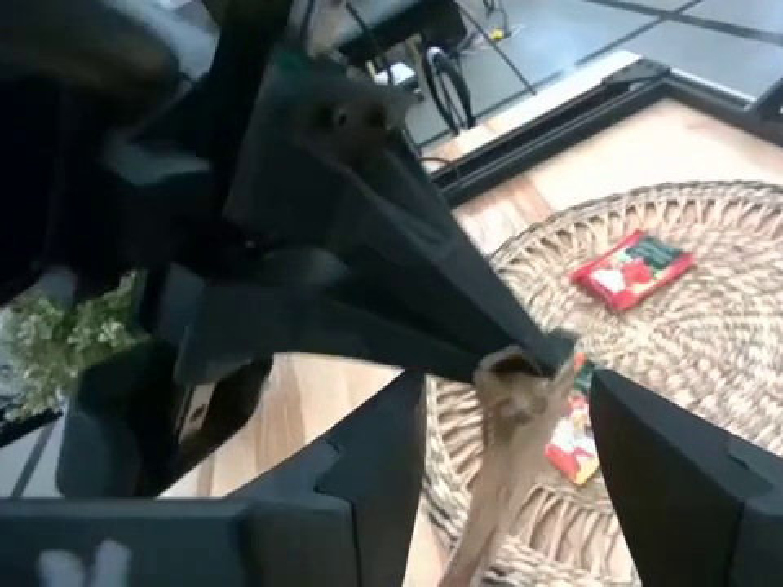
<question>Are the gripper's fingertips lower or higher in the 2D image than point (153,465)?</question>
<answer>higher</answer>
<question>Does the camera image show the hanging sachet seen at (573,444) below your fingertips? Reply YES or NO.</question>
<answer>YES</answer>
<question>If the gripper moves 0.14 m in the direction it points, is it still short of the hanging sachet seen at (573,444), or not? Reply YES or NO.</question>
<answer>YES</answer>
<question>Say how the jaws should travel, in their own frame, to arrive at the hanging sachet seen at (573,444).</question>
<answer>right: 0.063 m, down: 0.146 m and forward: 0.183 m</answer>
